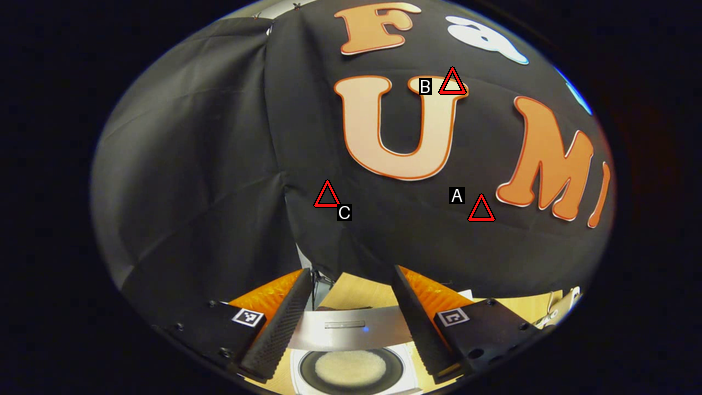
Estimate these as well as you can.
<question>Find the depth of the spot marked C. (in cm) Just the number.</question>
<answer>62.8</answer>
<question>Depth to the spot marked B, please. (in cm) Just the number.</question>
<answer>24.5</answer>
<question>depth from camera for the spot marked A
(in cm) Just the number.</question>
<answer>34.5</answer>
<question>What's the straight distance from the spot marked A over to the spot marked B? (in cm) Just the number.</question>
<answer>34.5</answer>
